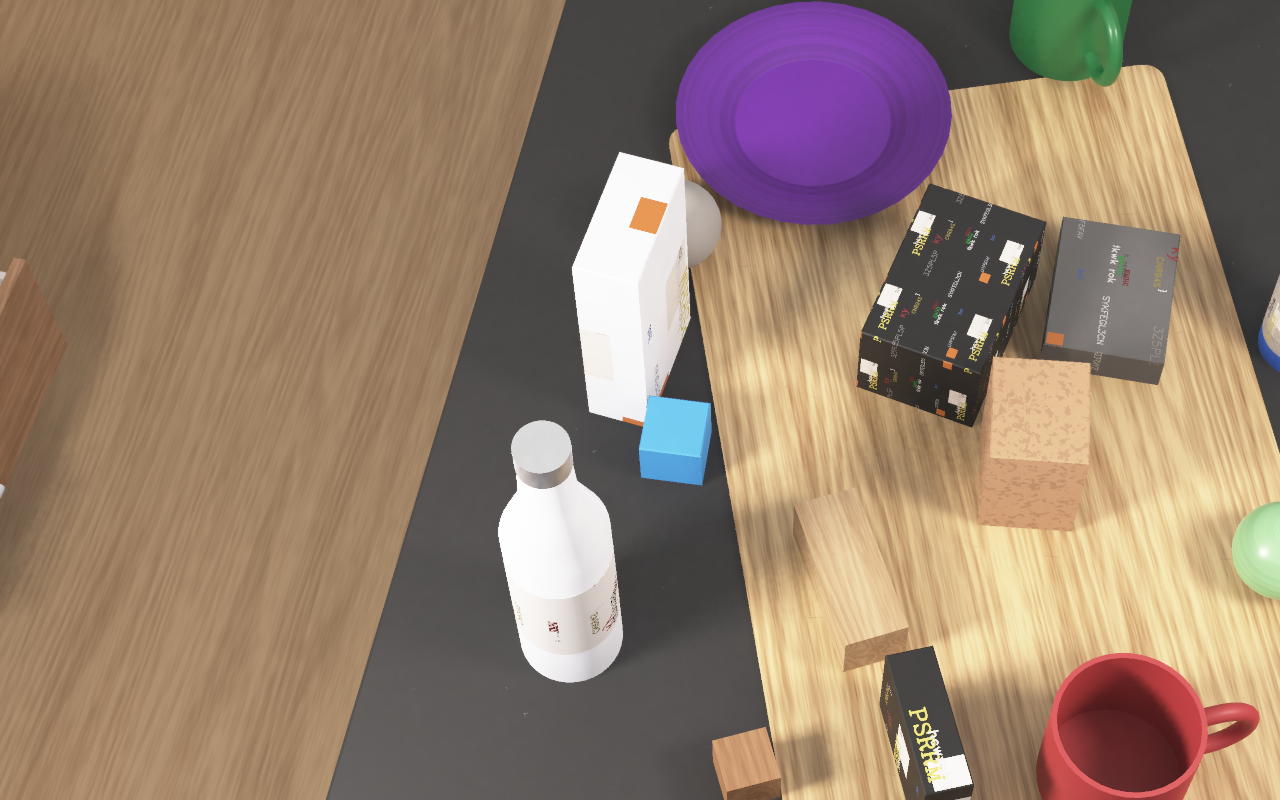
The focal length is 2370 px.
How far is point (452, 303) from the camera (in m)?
2.525
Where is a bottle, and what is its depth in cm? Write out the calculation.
Pixel: (559, 561)
Edges: (503, 558), (612, 544)
Span in the image = sqrt((612 - 503)**2 + (558 - 544)**2) = 110 px
True span ~ 5.8 cm
Distance = focal length * true span / span in the image = 2370 * 5.8 / 110 = 125.0 cm
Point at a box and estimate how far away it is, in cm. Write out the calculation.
Pixel: (949, 304)
Edges: (906, 403), (991, 204)
Span in the image = sqrt((991 - 906)**2 + (403 - 204)**2) = 216 px
True span ~ 13.1 cm
Distance = focal length * true span / span in the image = 2370 * 13.1 / 216 = 143.7 cm
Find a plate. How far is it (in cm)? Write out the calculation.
Pixel: (813, 113)
Edges: (676, 113), (951, 113)
Span in the image = 951 - 676 = 275 px
True span ~ 17.8 cm
Distance = focal length * true span / span in the image = 2370 * 17.8 / 275 = 153.4 cm
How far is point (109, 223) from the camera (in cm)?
259.4
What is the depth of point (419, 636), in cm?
138.3
